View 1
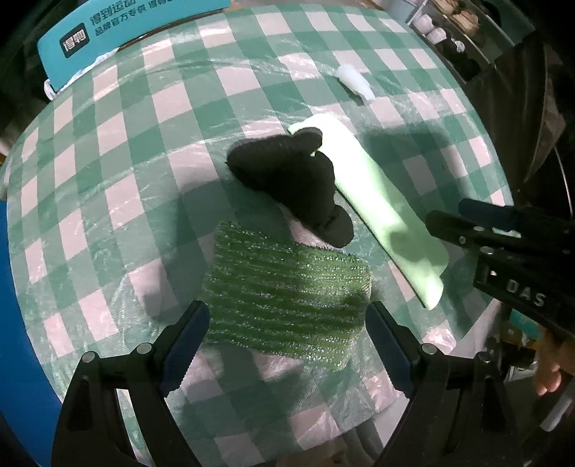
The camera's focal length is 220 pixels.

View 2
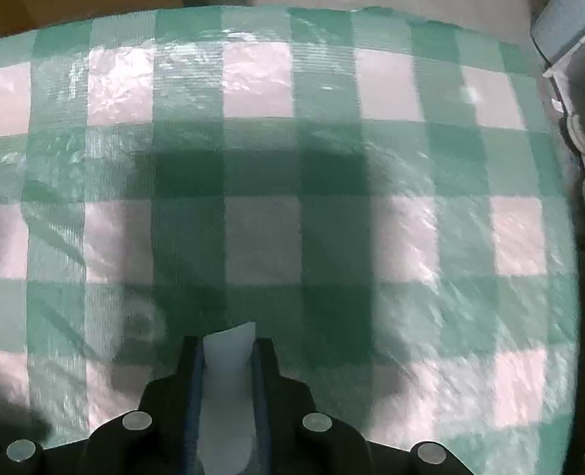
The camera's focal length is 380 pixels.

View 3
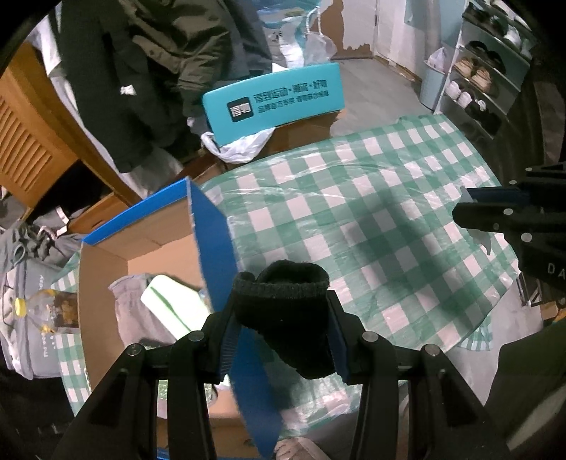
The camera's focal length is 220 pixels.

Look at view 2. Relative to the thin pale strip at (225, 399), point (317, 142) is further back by 0.040 metres.
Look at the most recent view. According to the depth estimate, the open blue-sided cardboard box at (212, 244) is 0.218 metres from the camera.
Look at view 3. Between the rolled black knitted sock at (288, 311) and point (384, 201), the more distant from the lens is point (384, 201).
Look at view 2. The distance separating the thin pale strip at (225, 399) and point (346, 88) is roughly 0.133 metres.
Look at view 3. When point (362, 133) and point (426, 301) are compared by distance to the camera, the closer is point (426, 301).
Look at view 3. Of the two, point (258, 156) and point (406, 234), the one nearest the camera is point (406, 234).
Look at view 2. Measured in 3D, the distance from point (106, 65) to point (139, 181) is 0.056 metres.
